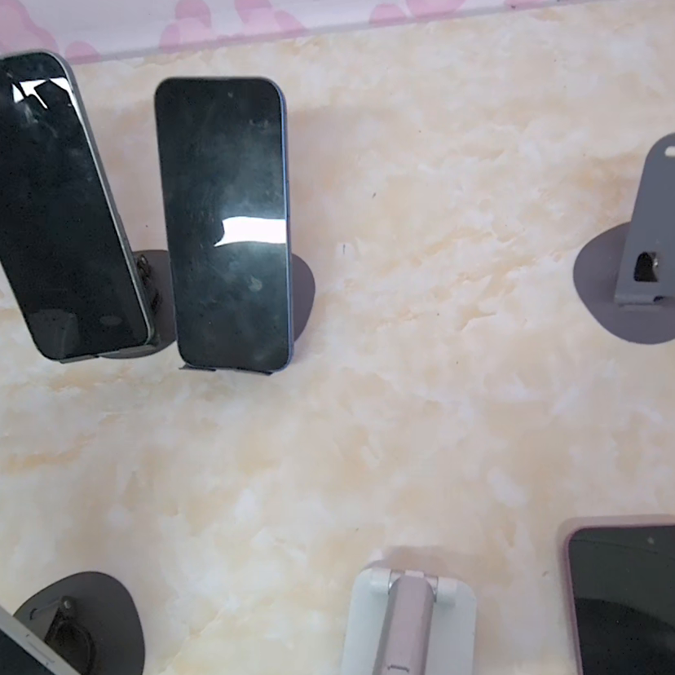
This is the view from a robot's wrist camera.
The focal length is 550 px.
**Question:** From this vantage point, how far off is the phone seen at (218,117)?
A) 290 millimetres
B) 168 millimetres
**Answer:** A

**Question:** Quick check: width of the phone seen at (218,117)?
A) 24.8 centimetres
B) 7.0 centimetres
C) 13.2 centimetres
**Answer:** B

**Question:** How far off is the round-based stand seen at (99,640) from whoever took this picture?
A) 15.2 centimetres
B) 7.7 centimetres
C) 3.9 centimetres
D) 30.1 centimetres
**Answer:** D

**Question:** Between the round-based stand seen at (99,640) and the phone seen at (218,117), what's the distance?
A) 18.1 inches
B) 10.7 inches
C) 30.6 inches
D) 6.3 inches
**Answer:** B

